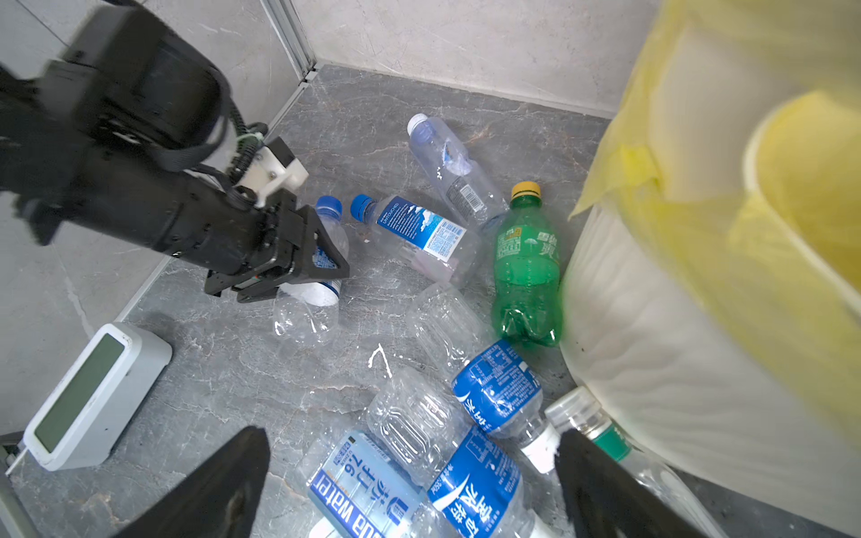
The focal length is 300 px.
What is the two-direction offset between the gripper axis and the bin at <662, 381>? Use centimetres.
right 12 / down 2
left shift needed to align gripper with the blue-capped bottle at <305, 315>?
yes
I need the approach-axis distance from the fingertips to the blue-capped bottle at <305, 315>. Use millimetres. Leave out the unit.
240
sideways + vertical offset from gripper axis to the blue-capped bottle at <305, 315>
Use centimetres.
left 12 / down 12
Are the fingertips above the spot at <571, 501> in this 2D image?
yes
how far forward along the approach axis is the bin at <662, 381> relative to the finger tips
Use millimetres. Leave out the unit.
43
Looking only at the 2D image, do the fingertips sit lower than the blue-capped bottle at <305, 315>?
yes
